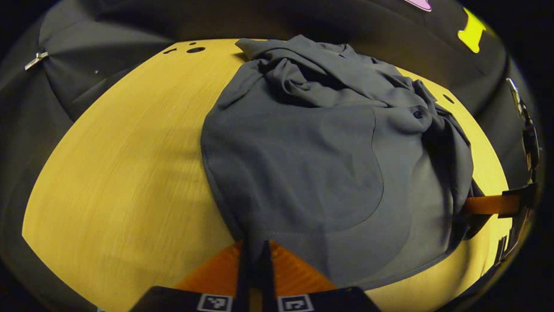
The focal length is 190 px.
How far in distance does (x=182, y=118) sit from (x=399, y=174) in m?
0.29

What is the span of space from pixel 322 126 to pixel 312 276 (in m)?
0.18

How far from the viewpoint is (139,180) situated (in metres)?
0.16

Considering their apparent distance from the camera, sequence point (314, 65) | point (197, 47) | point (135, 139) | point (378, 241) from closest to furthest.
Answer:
point (378, 241) → point (135, 139) → point (314, 65) → point (197, 47)

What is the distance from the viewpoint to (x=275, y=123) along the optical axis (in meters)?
0.22

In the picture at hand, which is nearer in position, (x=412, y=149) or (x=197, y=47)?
(x=412, y=149)

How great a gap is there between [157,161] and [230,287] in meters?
0.17

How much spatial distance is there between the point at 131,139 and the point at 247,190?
180 mm

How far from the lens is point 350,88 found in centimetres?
27.4

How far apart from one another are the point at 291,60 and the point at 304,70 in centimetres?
2.8

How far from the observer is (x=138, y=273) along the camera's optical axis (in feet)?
0.33

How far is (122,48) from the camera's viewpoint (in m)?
0.36

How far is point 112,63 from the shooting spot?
37.9cm

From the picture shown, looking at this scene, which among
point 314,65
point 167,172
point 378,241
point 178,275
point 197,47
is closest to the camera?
point 178,275

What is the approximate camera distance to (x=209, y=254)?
127 millimetres

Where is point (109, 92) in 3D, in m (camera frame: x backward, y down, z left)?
(-0.275, -0.172, 0.365)

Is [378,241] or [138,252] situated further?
[378,241]

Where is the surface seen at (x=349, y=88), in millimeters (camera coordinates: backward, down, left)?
(-276, -125, -119)

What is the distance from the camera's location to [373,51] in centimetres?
46.2

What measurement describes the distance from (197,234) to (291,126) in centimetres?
16.3

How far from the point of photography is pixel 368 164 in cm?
19.6

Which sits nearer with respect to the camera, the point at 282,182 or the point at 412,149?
the point at 282,182

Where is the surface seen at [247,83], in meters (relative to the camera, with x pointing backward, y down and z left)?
(-0.278, -0.130, 0.043)
